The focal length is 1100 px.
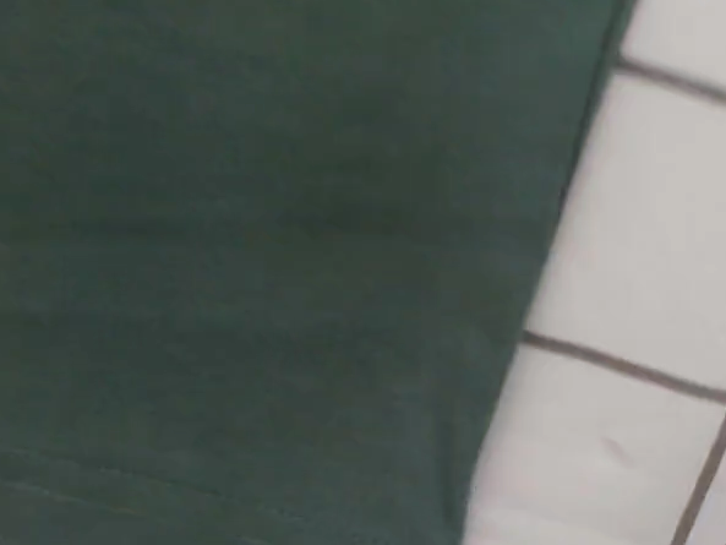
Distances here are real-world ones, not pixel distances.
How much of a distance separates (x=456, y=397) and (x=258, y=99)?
5.5 cm

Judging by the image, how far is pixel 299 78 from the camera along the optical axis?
167 millimetres

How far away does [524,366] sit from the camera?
0.177 metres

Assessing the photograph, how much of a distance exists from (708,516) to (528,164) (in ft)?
0.231

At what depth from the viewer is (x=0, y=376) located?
7.17 inches

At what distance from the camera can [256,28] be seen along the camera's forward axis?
0.166 m

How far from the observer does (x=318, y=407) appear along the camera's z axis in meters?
0.180

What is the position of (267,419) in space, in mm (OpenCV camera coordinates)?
(-15, 24, 181)

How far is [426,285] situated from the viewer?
173 mm

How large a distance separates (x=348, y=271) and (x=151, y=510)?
0.172 feet

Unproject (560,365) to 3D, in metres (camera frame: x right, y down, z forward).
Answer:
(0.032, 0.015, 0.177)

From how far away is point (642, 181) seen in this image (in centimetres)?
16.8

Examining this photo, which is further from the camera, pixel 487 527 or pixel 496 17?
pixel 487 527

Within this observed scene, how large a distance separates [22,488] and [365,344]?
6.0 centimetres

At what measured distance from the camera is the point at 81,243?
176 mm

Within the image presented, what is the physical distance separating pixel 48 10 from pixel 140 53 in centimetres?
1.3

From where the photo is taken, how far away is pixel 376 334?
176 mm

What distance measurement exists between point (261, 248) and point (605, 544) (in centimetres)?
7.8

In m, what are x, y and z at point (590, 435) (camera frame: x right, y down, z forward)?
(0.038, 0.027, 0.181)
